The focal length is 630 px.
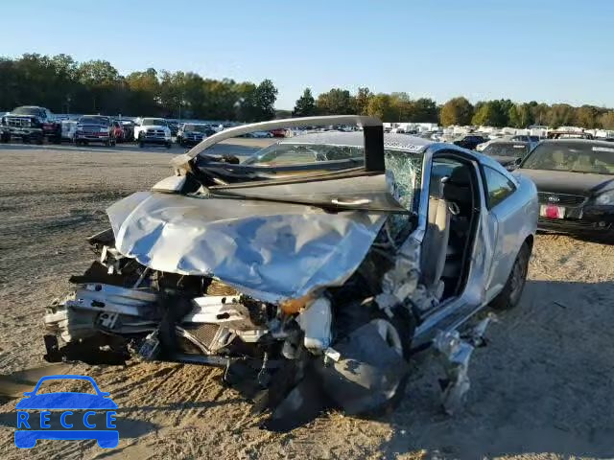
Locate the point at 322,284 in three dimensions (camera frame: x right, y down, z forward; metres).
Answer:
(0.09, 0.30, 3.51)

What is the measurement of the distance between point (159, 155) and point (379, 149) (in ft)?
90.0

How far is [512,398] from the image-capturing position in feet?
14.1

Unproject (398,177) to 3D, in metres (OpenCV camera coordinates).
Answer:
(0.68, -0.39, 4.72)

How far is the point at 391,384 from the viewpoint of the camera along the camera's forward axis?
3.64 metres

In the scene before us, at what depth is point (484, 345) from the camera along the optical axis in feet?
13.6

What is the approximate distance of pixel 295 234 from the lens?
12.5 ft

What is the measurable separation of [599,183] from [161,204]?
783 cm

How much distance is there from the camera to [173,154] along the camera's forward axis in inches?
1264

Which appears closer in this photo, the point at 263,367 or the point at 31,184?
the point at 263,367

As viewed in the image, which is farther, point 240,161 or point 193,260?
point 240,161

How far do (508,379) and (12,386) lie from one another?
3405mm

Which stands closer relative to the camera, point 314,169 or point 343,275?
point 343,275

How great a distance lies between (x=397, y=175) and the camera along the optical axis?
4.75 m

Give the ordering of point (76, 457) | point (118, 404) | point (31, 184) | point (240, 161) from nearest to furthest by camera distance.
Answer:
point (76, 457), point (118, 404), point (240, 161), point (31, 184)

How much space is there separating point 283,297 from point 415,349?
1.17 metres

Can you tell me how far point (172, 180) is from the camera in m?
5.00

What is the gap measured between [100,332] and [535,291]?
5036mm

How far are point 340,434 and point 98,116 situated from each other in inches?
1461

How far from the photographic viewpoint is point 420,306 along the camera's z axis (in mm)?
4363

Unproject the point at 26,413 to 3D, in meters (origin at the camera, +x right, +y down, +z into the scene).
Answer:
(-1.67, 1.09, 3.77)

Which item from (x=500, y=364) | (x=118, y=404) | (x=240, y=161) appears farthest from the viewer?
(x=240, y=161)

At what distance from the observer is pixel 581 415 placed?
4098 mm
